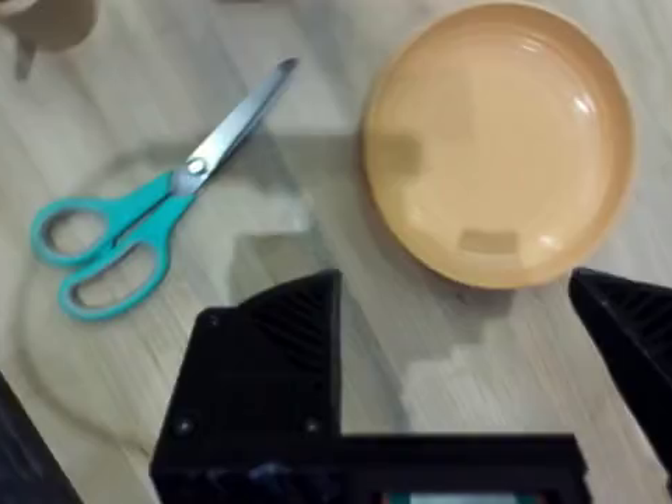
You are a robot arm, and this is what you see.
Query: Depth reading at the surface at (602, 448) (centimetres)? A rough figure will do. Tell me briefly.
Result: I'd estimate 37 centimetres.
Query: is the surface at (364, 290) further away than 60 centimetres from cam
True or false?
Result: false
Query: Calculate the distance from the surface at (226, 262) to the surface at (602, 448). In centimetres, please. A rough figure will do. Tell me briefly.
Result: ~30 centimetres
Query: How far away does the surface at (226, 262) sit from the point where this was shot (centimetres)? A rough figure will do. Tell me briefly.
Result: 34 centimetres, roughly.
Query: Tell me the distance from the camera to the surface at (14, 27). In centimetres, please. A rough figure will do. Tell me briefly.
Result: 32 centimetres or so.
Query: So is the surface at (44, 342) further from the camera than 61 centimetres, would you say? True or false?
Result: false
